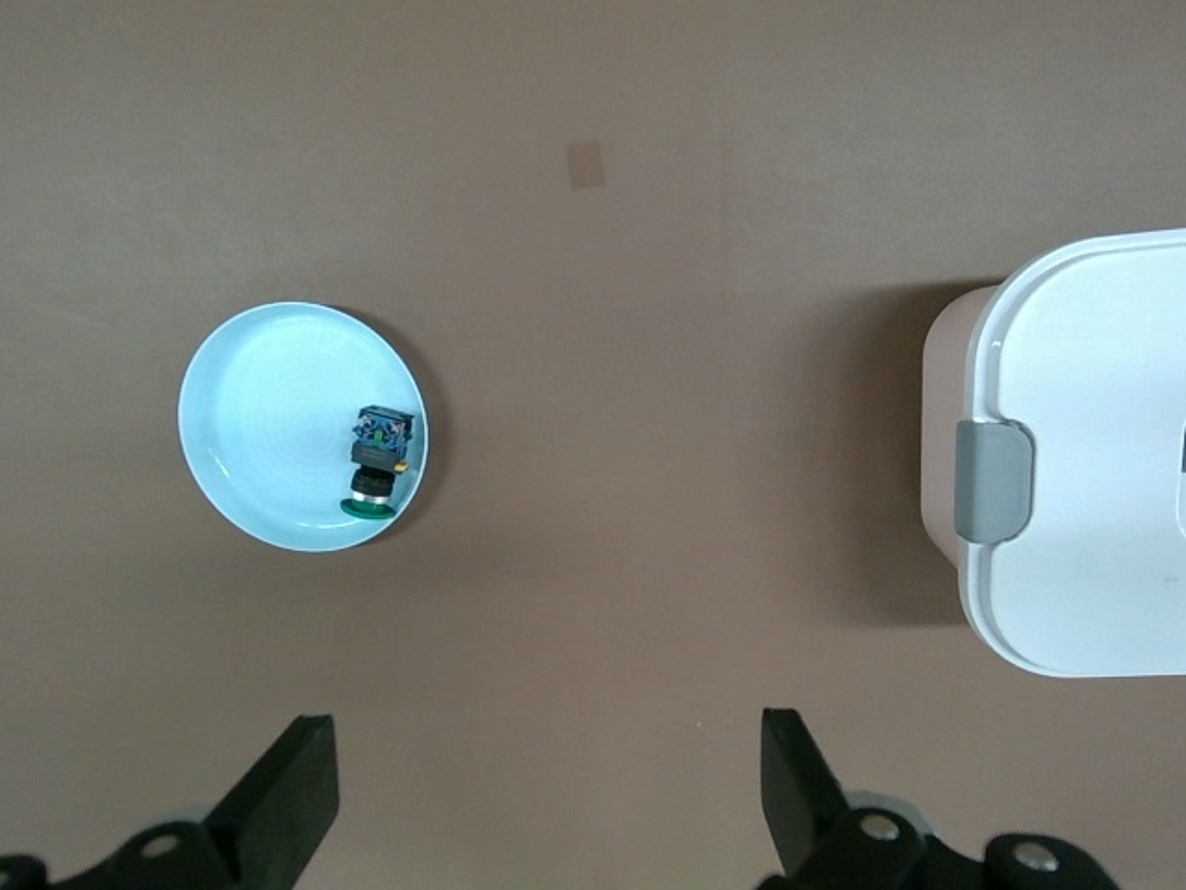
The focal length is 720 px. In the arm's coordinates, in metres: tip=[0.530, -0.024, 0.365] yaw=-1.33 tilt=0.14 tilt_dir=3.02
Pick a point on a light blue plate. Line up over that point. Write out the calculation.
Light blue plate: at (278, 384)
Spot straight below the gripper: (610, 425)
Gap right in the picture ~ -0.246 m
Gap up in the picture ~ 0.033 m
Picture right, in the arm's axes = (cos(yaw), sin(yaw)) = (cos(-1.33), sin(-1.33)) = (0.238, -0.971)
Picture up, in the arm's axes = (-sin(yaw), cos(yaw)) = (0.971, 0.238)
Move = gap right * picture right + gap up * picture up = -0.246 * (0.238, -0.971) + 0.033 * (0.971, 0.238) = (-0.027, 0.247) m
Target = tip + move = (0.530, -0.024) + (-0.027, 0.247) = (0.503, 0.223) m
Distance to move = sqrt((-0.027)**2 + 0.247**2) = 0.248 m
Lined up before the move (within 0.02 m)? 0.248 >= 0.02, so no
